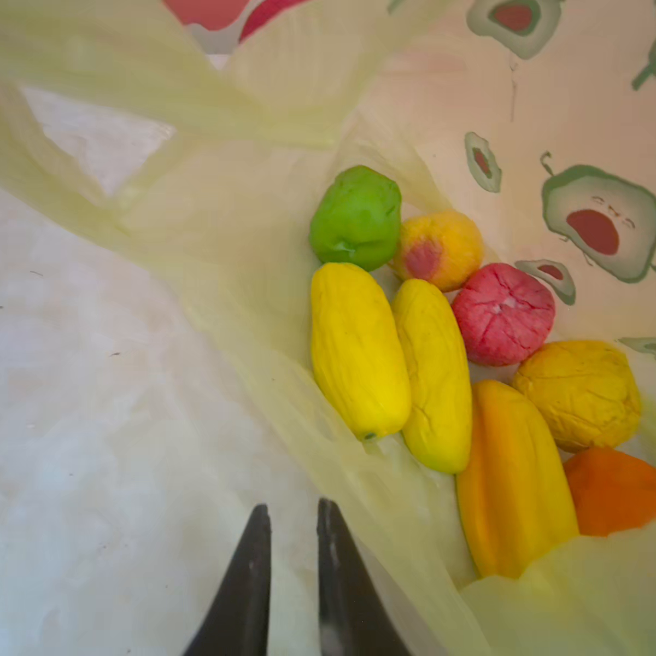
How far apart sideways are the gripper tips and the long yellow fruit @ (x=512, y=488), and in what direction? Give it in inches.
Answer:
4.8 inches to the right
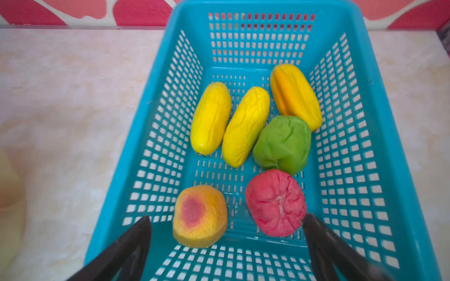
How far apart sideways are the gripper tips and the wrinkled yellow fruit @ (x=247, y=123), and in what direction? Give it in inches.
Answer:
1.2 inches to the right
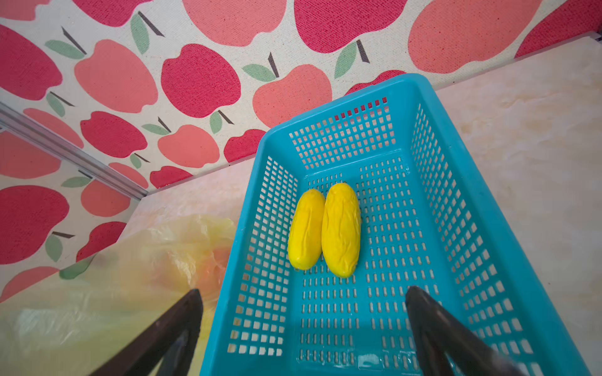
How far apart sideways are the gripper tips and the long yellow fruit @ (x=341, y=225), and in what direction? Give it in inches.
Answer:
2.0 inches to the right
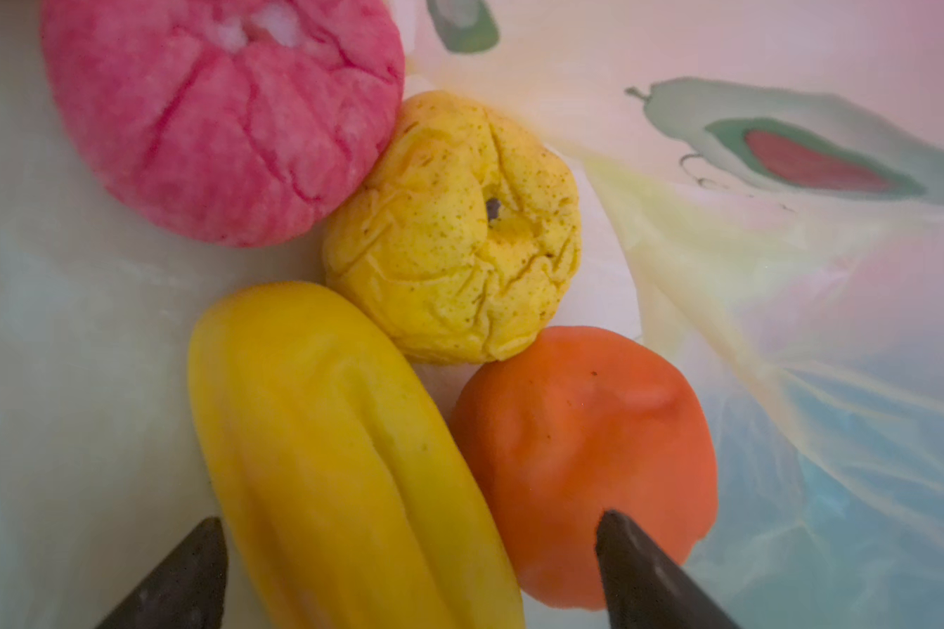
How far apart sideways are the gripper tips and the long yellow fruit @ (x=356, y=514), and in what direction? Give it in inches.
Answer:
0.4 inches to the left
